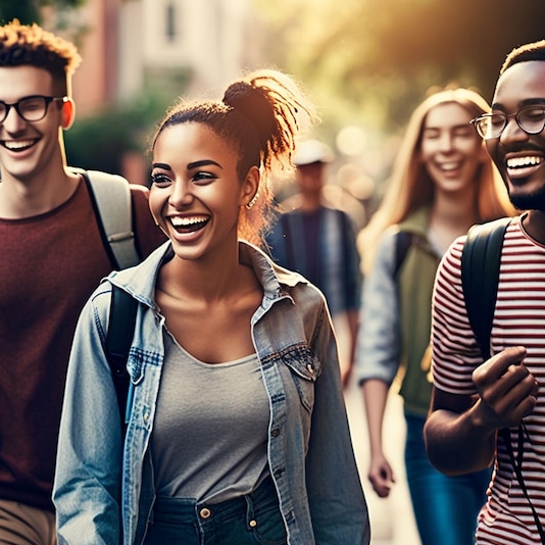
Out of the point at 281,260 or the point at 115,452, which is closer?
the point at 115,452

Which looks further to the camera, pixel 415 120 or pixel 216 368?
pixel 415 120

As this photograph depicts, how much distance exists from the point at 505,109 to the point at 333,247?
4.93m

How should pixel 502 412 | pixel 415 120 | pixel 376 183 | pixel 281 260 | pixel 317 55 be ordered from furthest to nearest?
pixel 376 183, pixel 317 55, pixel 281 260, pixel 415 120, pixel 502 412

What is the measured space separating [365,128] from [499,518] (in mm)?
76004

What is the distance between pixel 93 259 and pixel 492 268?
157 centimetres

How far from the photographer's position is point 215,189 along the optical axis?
3.65 meters

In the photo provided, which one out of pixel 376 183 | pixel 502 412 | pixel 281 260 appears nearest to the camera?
pixel 502 412

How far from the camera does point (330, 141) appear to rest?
78704 millimetres

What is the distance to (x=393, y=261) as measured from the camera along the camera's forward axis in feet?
18.9

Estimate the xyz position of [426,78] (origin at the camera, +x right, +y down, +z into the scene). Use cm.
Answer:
(239, -302, 2108)

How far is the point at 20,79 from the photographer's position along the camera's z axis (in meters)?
4.73

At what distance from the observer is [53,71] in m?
4.84

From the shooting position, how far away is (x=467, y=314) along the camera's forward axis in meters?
3.51

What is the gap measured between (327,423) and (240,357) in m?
0.35

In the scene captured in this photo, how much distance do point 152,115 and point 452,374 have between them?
2319cm

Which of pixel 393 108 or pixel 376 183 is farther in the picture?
pixel 376 183

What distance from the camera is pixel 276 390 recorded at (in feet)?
11.8

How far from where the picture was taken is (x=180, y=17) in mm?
40940

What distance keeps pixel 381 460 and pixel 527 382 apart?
2.35m

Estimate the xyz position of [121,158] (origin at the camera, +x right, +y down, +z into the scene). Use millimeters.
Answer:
(-2774, -2097, 24962)

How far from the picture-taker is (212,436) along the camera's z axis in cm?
351

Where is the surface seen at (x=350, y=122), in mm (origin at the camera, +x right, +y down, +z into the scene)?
(4111, -7873, 71393)
